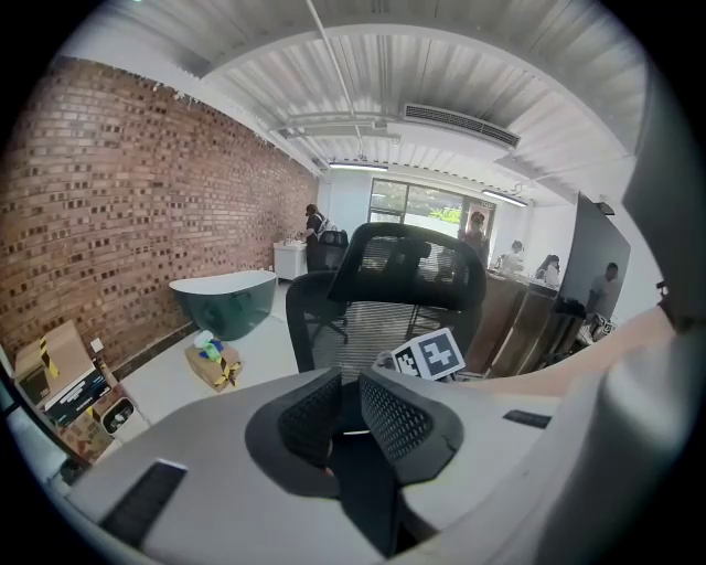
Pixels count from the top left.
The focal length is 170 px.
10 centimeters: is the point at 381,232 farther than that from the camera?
Yep
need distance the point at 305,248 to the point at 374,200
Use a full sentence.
A string stretched from the point at 305,248 to the point at 374,200 would measure 215.9 centimeters.
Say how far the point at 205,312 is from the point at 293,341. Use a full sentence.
As the crow flies, the point at 205,312 to the point at 293,341 is 133.4 centimeters.
